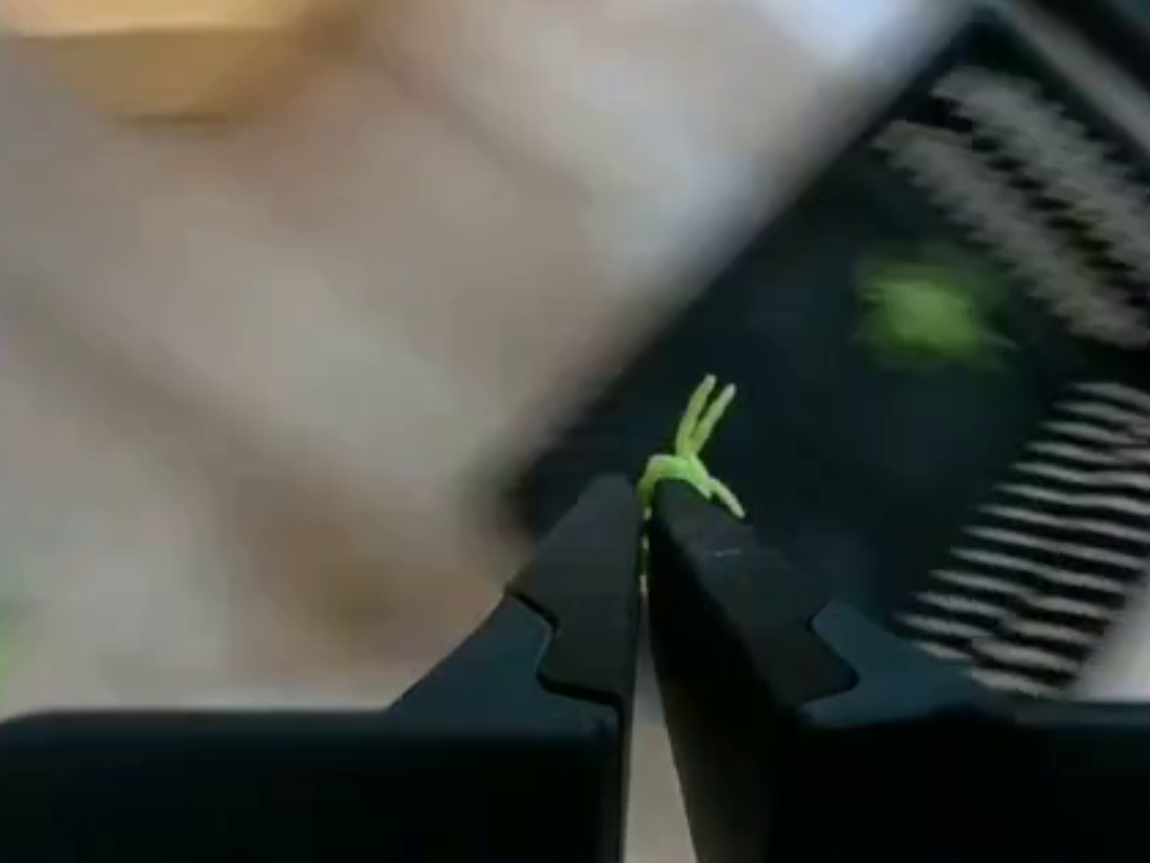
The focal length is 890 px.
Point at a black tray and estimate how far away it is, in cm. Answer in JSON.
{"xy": [976, 478], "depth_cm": 22.3}
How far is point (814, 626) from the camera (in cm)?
7.0
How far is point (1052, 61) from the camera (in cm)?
18.9
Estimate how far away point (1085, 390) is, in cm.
22.7
